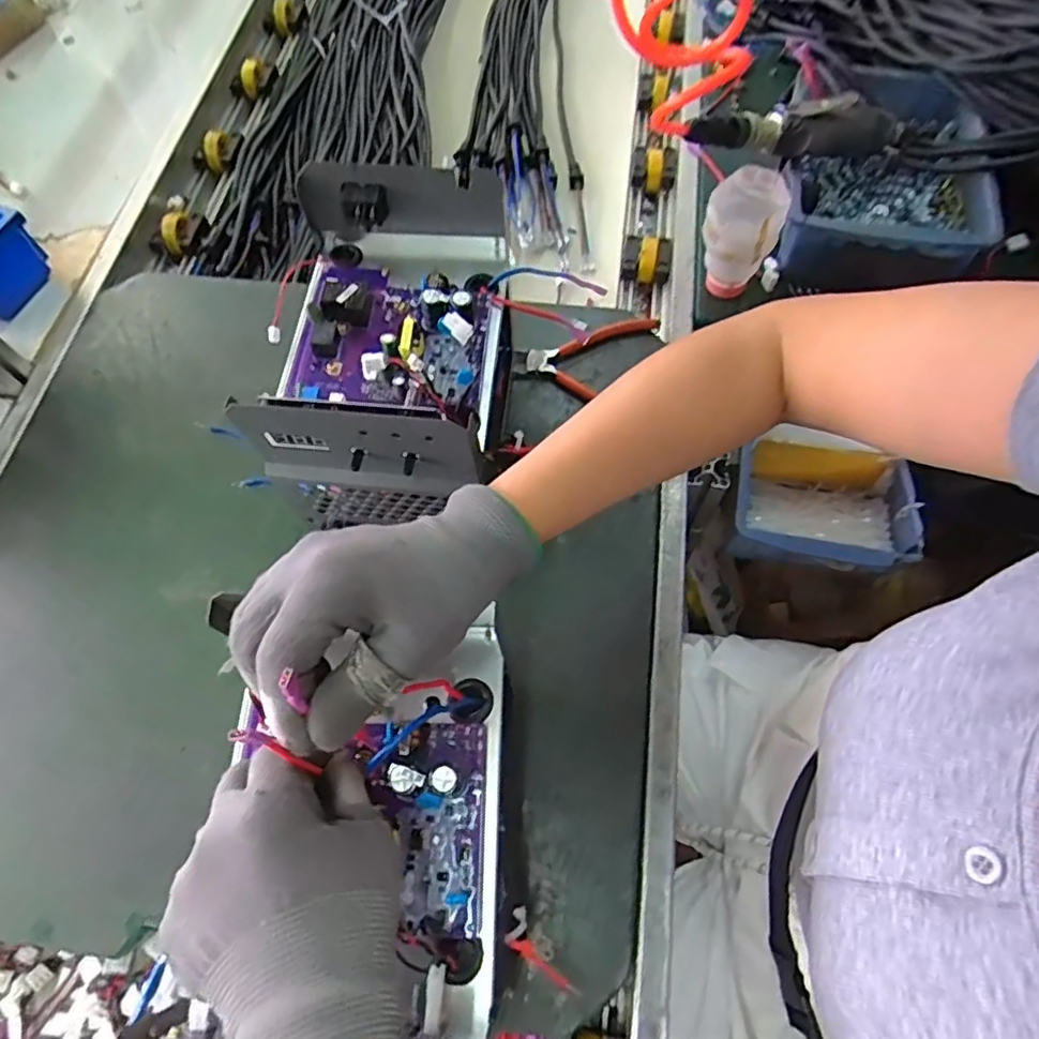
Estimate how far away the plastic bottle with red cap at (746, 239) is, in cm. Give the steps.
Endpoints: (762, 166), (717, 298)
Physical span ≈ 12.8 cm
Apparent span = √((762 − 717)² + (298 − 166)²) = 139 px
Focal length ≈ 650 px
Distance from the camera = focal length × physical span / apparent span = 650 × 12.8 / 139 = 59.9 cm
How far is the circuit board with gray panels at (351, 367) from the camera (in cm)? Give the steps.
Endpoints: (372, 164), (372, 524)
Physical span ≈ 26.2 cm
Apparent span = 524 − 164 = 360 px
Distance from the camera = focal length × physical span / apparent span = 650 × 26.2 / 360 = 47.3 cm
